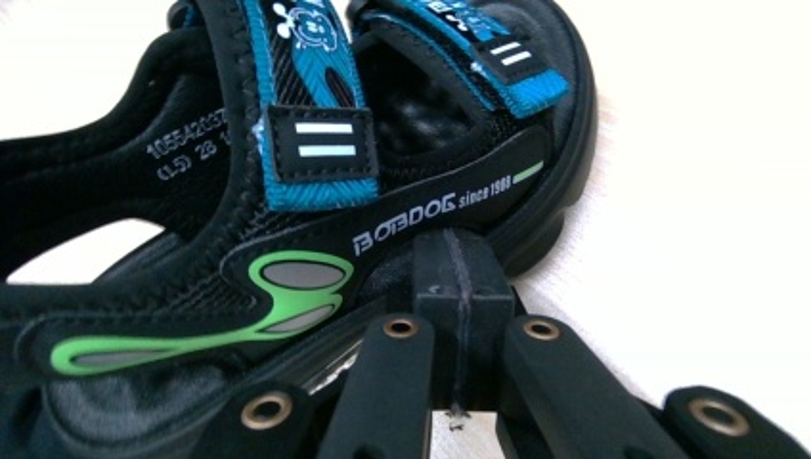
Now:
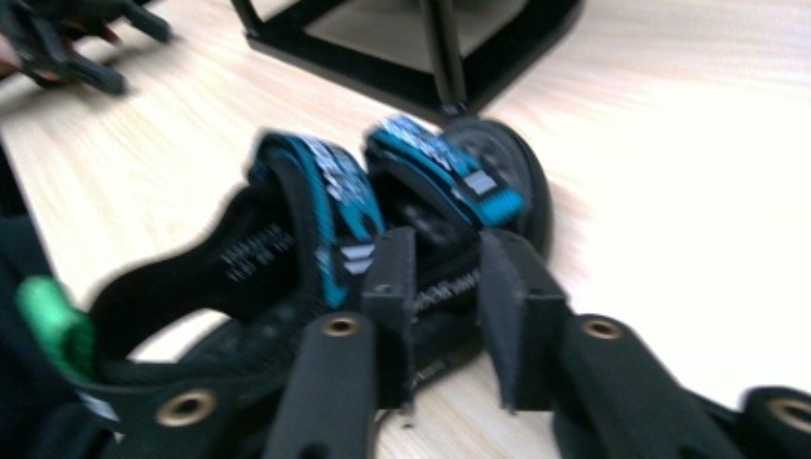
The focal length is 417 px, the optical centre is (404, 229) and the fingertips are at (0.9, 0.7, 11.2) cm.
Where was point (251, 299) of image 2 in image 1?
[195, 208]
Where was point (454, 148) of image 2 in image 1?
[474, 8]
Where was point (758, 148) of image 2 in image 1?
out of view
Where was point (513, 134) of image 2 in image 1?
[556, 9]
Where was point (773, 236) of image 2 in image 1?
out of view
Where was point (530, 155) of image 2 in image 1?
[576, 39]
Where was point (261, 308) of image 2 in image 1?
[206, 220]
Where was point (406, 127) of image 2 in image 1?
out of view
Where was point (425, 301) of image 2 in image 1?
[416, 212]
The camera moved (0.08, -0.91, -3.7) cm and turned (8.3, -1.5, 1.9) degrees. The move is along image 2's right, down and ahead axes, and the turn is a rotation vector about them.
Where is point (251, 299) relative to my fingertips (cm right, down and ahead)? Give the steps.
In image 1: (195, 208)
Lens distortion: small
With the camera's turn undone = (195, 208) rotated by (-8.3, 1.5, -1.9) degrees = (208, 275)
Shift in x = 208 - 251 = -43 px
Pixels from centre = 208 - 404 = -196 px
Depth = (focal length * move right - pixels from centre * move ahead) / shift = (417 * 0.08 - (-196) * (-3.7)) / (-43) = (33.36 - 725.2) / (-43) = -691.84 / (-43) = 16.1 cm
Right of the camera = (x - centre x) * depth / focal length = (251 - 404) * 16.1 / 417 = -5.9 cm
Down from the camera = (y - centre y) * depth / focal length = (299 - 229) * 16.1 / 417 = 2.7 cm
Offset = (right, down, depth) - fingertips = (-5.9, 2.7, 16.1) - (0.9, 0.7, 11.2) = (-6.8, 2.0, 4.9) cm
If I closed now, would that point be between the fingertips? no
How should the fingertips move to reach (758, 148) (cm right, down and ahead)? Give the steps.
In image 1: out of view, so can't triangulate
Estimated depth: about 19.2 cm
Right of the camera: about 16.5 cm
Down from the camera: about -3.8 cm
Offset = (right, down, depth) - fingertips = (16.5, -3.8, 19.2) - (0.9, 0.7, 11.2) = (15.6, -4.5, 8.0) cm
If I closed now, would that point be between the fingertips? no
